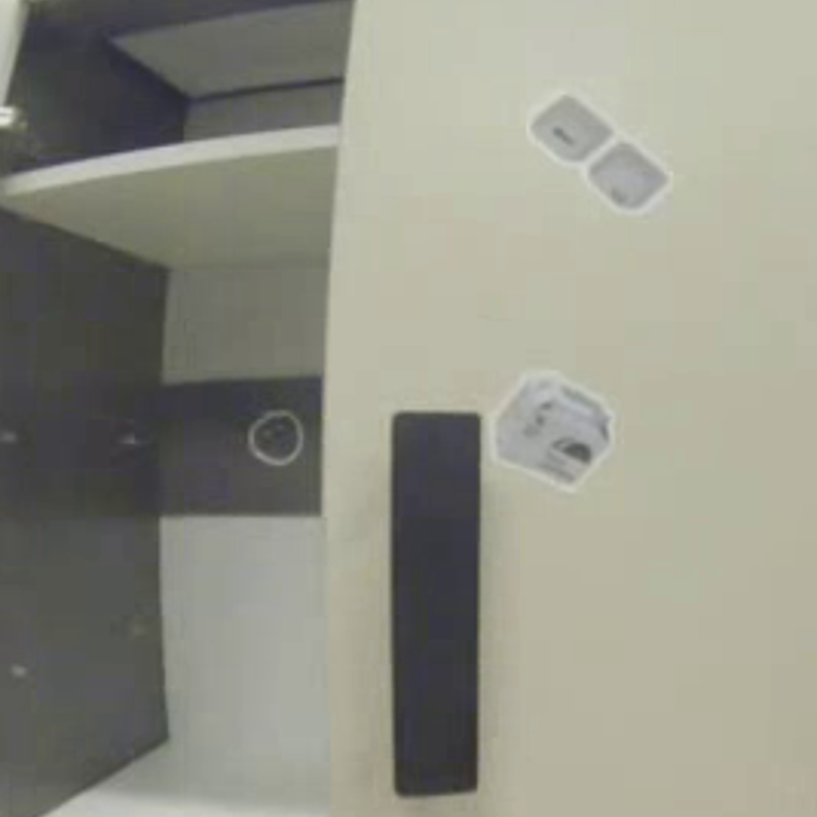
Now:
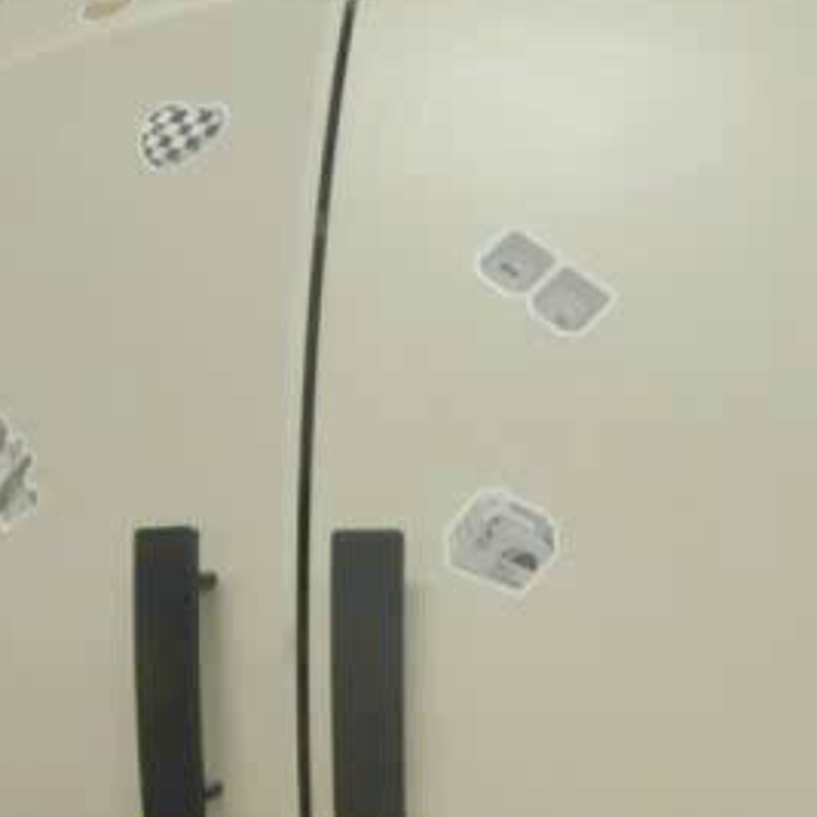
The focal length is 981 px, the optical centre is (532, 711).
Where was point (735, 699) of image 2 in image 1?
[763, 587]
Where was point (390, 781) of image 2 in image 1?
[433, 660]
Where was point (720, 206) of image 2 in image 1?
[754, 120]
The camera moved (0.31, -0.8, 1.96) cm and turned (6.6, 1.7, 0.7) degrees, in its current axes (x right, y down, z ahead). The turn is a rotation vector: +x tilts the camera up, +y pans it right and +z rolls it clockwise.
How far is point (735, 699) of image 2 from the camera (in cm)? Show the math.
In image 1: (763, 587)
Lens distortion: too large to triangulate
Estimated depth ≈ 39.0 cm
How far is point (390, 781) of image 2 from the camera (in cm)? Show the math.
In image 1: (433, 660)
Lens distortion: too large to triangulate
Estimated depth ≈ 36.3 cm
